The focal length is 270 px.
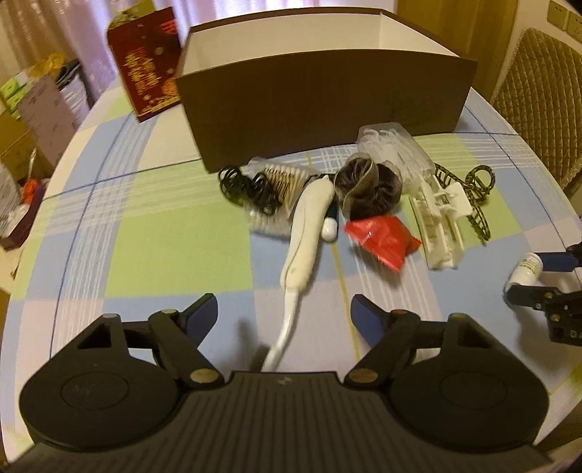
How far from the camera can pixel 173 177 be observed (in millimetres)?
289

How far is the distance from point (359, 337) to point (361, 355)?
0.045ft

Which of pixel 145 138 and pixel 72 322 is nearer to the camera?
pixel 72 322

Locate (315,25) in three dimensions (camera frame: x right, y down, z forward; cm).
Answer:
(5.2, -34.7, 35.5)

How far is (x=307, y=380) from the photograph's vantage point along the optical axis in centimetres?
6.0

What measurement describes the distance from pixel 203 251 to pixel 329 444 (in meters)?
0.209

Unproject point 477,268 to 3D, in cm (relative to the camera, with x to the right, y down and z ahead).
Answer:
(17.4, 3.2, 19.8)

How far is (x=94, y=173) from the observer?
0.313m

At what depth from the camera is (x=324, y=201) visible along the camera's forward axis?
0.220 m

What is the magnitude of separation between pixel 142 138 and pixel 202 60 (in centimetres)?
16.5

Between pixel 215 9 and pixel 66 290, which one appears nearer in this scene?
pixel 66 290

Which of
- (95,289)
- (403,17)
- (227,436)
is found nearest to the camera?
(227,436)

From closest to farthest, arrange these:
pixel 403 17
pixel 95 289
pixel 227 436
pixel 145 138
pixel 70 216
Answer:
pixel 227 436 < pixel 95 289 < pixel 70 216 < pixel 145 138 < pixel 403 17

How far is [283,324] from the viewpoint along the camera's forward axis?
0.187 meters

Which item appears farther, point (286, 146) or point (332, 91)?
point (286, 146)

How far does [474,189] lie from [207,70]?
26.8 centimetres

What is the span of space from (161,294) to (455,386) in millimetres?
217

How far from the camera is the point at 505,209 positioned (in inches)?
9.05

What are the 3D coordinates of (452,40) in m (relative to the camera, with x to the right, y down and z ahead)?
(0.513, -0.586, 0.547)

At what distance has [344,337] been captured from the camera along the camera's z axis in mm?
181

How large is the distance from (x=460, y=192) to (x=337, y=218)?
11.0 centimetres

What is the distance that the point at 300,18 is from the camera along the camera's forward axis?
34.0cm

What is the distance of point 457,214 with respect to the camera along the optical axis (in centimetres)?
18.5
